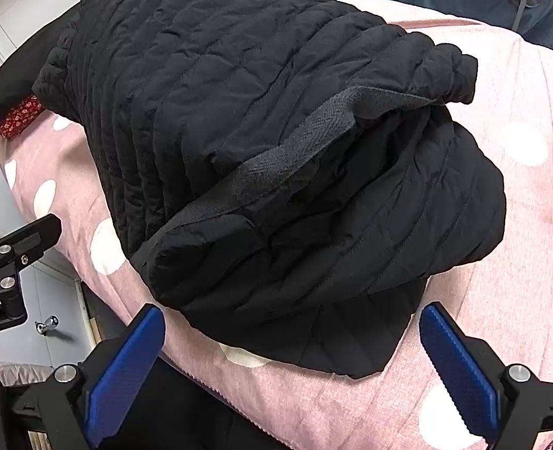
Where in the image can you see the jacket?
(270, 166)
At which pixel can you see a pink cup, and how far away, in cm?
Not in frame.
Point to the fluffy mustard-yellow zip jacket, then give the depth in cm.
Not visible.
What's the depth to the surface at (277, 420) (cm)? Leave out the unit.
25.7
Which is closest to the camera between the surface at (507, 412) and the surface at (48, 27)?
surface at (507, 412)
